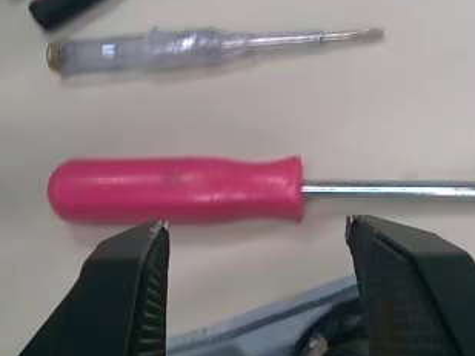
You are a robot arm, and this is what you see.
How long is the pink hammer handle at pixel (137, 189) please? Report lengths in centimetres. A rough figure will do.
Roughly 9 cm

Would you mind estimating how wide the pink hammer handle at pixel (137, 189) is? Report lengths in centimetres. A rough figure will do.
Roughly 2 cm

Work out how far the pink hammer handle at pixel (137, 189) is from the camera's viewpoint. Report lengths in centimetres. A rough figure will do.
Roughly 20 cm

